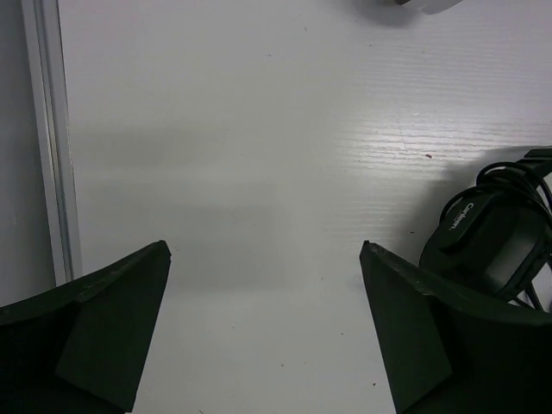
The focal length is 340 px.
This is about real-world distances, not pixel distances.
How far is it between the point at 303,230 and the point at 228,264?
0.067 meters

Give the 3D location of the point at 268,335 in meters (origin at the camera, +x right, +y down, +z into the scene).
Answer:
(-0.009, 0.109, 0.287)

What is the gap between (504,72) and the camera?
0.821ft

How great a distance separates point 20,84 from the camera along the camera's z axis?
25.6 centimetres

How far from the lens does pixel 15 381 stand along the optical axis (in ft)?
0.212

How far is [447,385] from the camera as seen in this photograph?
0.249ft

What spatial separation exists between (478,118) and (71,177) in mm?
323

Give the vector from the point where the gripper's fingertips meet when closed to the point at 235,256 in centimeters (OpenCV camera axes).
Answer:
(-2.9, 2.2, 12.7)

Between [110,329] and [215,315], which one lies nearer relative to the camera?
[110,329]

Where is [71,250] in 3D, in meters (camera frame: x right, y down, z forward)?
(-0.173, 0.036, 0.279)

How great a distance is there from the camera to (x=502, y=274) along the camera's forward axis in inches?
7.76

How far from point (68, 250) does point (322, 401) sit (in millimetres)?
253

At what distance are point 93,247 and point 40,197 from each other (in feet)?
0.188

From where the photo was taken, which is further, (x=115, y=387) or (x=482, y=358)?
(x=115, y=387)

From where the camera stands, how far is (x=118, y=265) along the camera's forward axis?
114mm

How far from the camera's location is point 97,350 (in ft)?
0.302

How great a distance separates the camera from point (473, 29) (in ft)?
0.807

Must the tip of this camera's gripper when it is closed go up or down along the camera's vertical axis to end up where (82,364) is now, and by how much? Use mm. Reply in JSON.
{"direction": "down", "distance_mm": 21}

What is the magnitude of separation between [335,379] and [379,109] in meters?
0.230

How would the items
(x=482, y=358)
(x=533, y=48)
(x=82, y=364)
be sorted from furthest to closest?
(x=533, y=48), (x=82, y=364), (x=482, y=358)

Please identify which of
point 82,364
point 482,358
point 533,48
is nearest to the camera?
point 482,358

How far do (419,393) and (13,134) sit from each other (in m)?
0.318

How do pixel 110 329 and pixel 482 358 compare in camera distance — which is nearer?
pixel 482 358

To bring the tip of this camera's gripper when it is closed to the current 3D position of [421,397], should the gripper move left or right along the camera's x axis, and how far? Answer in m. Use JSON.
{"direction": "right", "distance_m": 0.045}

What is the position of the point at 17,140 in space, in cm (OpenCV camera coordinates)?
(-20.5, -5.3, 26.2)

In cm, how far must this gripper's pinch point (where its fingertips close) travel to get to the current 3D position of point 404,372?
7.3

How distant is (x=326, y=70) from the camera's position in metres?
0.252
